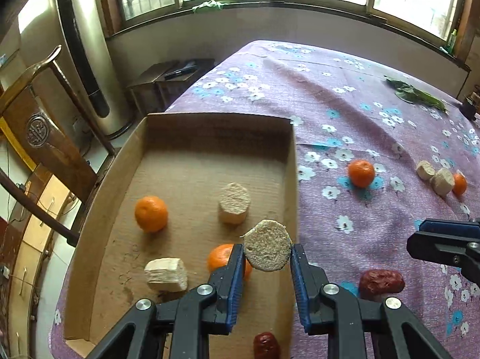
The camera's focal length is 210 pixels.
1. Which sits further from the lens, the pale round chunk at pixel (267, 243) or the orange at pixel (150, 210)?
orange
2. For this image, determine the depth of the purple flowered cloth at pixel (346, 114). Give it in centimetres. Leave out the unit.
31
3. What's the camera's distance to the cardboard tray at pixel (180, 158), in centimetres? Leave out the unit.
24
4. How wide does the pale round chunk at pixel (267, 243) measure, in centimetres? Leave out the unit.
3
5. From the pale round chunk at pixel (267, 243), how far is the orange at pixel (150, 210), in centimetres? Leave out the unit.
13
